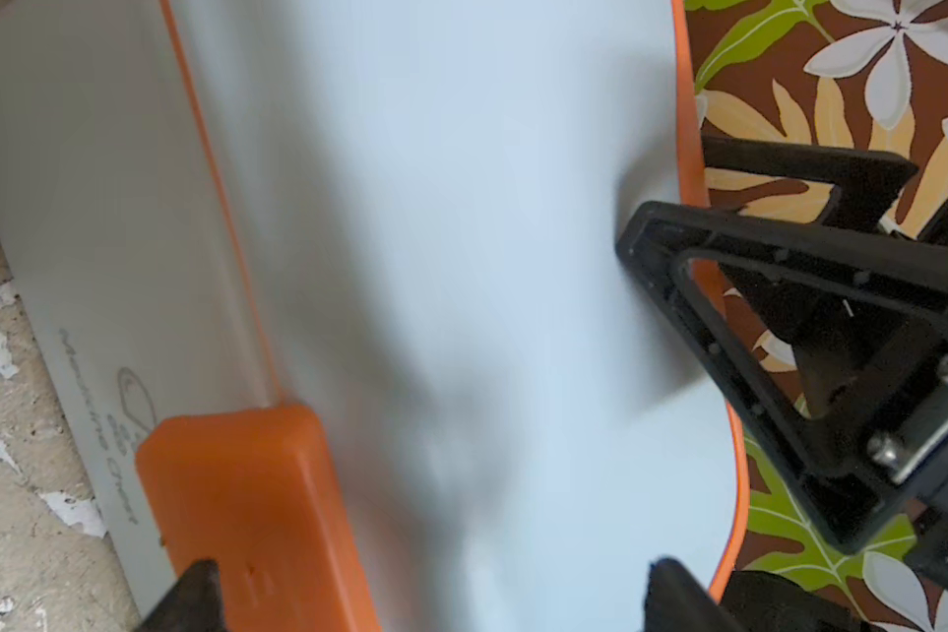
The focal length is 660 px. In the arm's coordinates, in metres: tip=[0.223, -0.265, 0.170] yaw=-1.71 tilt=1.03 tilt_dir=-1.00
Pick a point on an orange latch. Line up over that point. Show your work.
Orange latch: at (256, 539)
Going straight down, the gripper lands at: (307, 555)
Error right in the picture ≈ -0.003 m
Error up in the picture ≈ 0.001 m
Picture right, in the arm's axes = (cos(yaw), sin(yaw)) = (cos(-1.71), sin(-1.71)) = (-0.139, -0.990)
Picture up, in the arm's axes = (-sin(yaw), cos(yaw)) = (0.990, -0.139)
Move = error right × picture right + error up × picture up = -0.003 × (-0.139, -0.990) + 0.001 × (0.990, -0.139) = (0.001, 0.003) m
Goal = tip + move = (0.223, -0.265) + (0.001, 0.003) = (0.224, -0.262) m
Distance to move = √(0.001² + 0.003²) = 0.003 m
Lined up to begin with (within 0.02 m)? 0.003 < 0.02, so yes
